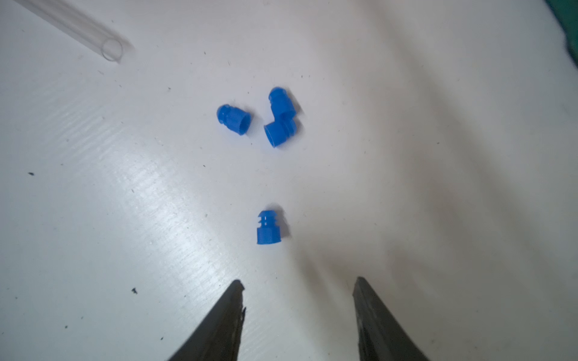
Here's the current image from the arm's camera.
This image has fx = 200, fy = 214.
Should the operator aim the camera further right or left to push the bare tube at (101, 40) out of the frame sooner?
right
If this photo is mirrored horizontally, which side of the bare tube at (101, 40) will the bright blue stopper at (268, 232) be on, right or left?
left
